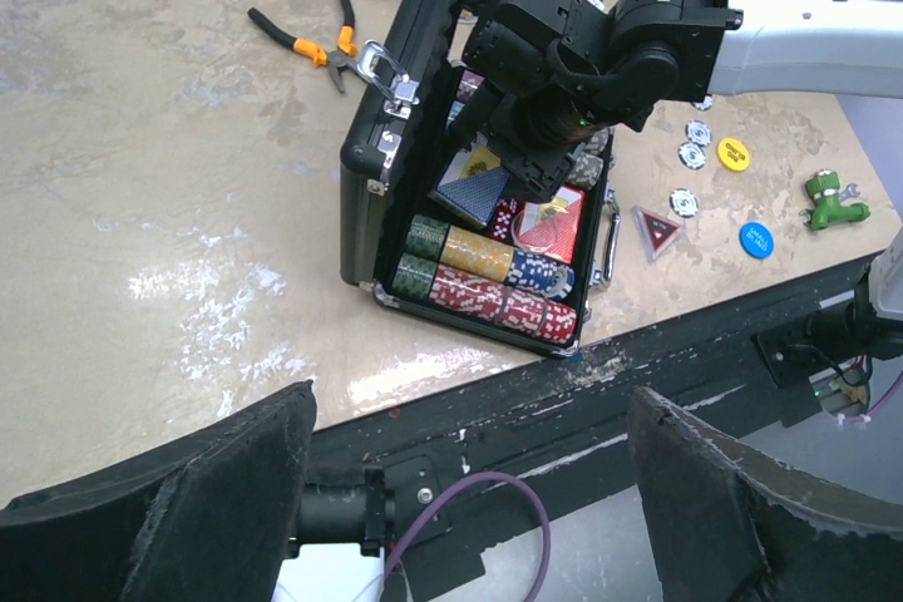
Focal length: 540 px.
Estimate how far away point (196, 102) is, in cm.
53.3
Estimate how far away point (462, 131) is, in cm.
47.5
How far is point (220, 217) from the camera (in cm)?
50.7
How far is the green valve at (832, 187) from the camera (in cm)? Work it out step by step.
Actual span ~ 7.2 cm
Edge pixels: (829, 169), (840, 221)
Span in the image = sqrt((840 - 829)**2 + (221 - 169)**2) = 53 px
Distance from the camera = focal length * actual span / span in the image = 540 * 7.2 / 53 = 73.4 cm
